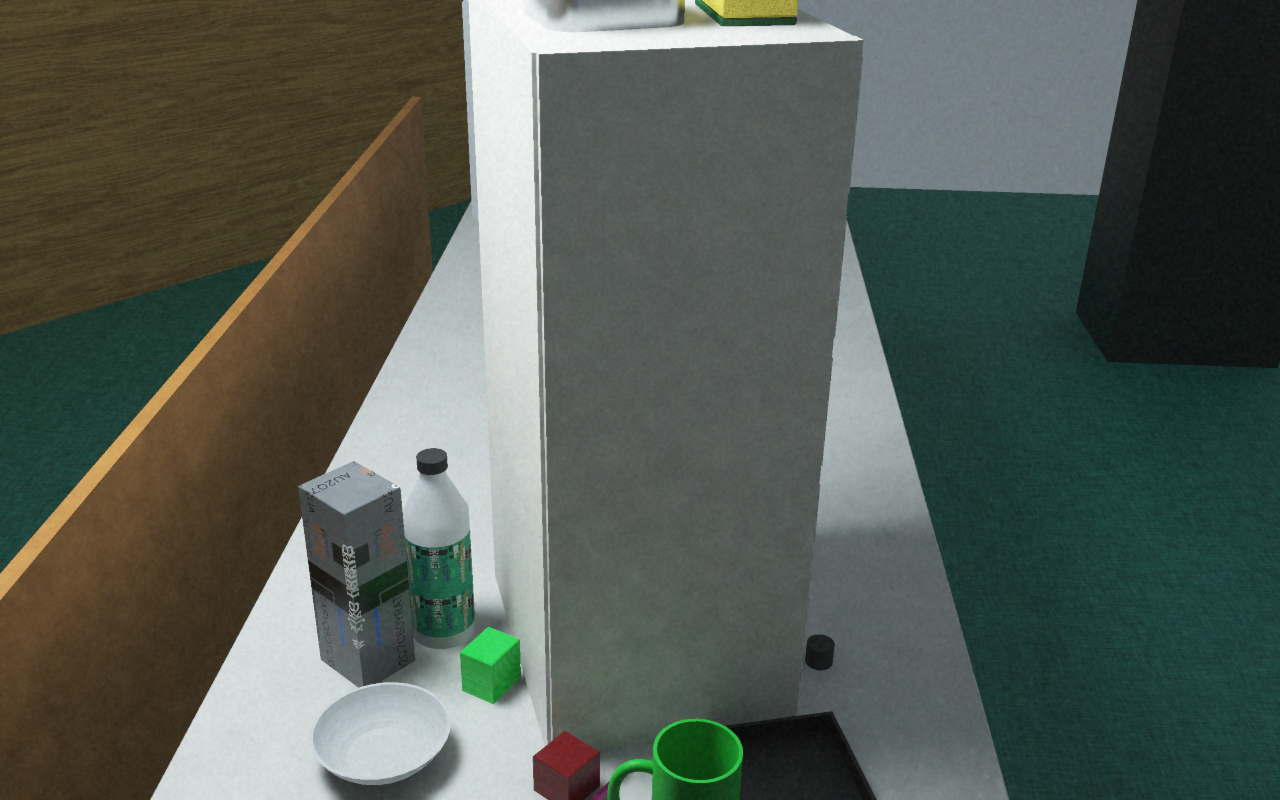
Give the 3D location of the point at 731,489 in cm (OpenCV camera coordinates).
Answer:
(7.8, 7.6, 105.7)

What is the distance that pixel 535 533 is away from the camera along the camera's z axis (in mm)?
1070

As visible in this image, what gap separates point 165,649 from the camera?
4.837 feet

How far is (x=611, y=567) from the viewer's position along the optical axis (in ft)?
3.478

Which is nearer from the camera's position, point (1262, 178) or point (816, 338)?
point (816, 338)

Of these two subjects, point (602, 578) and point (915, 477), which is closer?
point (602, 578)

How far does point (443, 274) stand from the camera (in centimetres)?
218.1

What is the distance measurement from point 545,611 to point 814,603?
1.310 feet

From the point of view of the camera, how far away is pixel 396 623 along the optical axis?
4.015 feet

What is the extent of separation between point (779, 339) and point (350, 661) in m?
0.546

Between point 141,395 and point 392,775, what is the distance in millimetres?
2964

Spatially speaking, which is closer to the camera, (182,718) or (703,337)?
(703,337)

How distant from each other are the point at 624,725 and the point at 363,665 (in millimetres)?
265

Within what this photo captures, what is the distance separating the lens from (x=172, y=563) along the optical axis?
1484 mm

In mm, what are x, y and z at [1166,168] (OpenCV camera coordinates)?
(1587, -698, 3739)

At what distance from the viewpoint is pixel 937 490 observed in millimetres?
3327

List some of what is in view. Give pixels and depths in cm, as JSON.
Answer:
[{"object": "cube", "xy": [566, 769], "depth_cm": 107.6}, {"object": "cylinder", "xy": [819, 652], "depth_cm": 125.1}]

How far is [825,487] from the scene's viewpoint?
5.164ft
